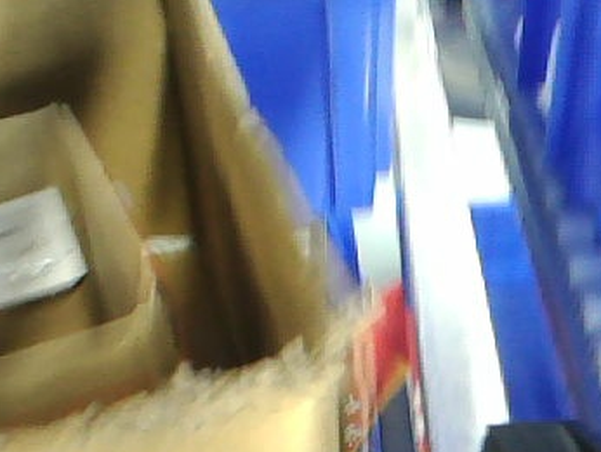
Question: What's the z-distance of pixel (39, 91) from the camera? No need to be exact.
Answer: 40 cm

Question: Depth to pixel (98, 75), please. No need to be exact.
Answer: 41 cm

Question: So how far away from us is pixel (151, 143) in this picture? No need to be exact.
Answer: 44 cm

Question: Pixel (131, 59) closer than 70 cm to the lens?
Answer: Yes

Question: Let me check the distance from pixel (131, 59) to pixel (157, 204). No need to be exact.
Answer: 8 cm

